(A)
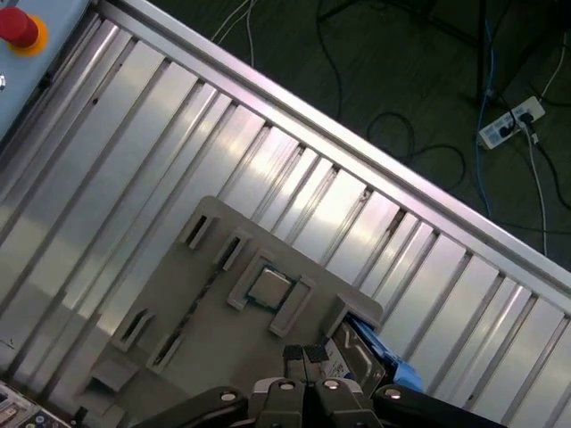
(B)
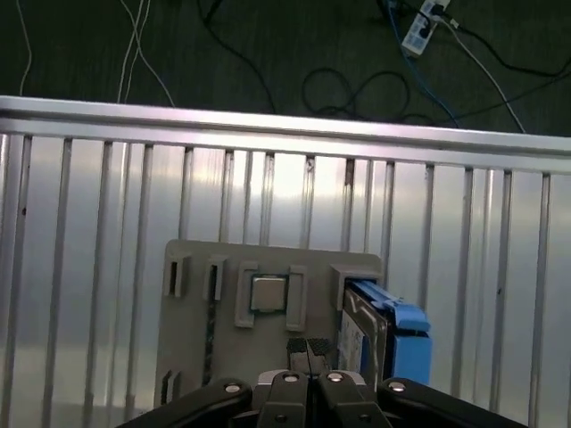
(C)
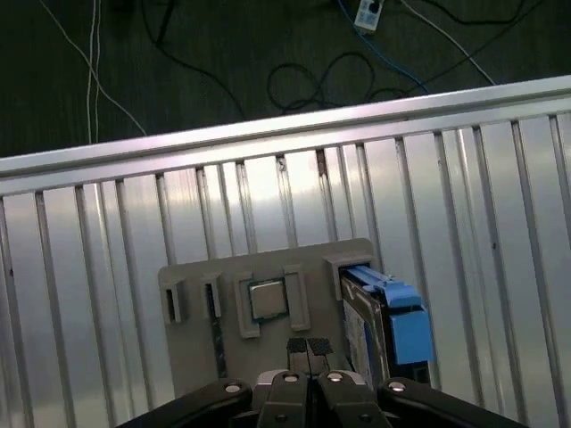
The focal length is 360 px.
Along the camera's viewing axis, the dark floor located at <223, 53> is 119.4 cm out.
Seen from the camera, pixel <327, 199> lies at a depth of 35.7 cm.
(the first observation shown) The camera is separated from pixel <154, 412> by 33.5 cm.
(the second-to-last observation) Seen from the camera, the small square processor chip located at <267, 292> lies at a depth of 32.9 cm.
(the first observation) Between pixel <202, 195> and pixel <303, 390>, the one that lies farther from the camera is pixel <202, 195>.
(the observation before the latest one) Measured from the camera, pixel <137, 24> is 119.8 cm away.
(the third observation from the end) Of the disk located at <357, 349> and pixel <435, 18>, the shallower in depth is the disk located at <357, 349>.
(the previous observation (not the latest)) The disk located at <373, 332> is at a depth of 21.3 cm.
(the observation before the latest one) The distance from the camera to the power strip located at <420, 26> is 118.5 cm.
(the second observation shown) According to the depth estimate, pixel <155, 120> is 34.7 cm from the camera.
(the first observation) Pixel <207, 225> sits 31.9 cm from the camera.
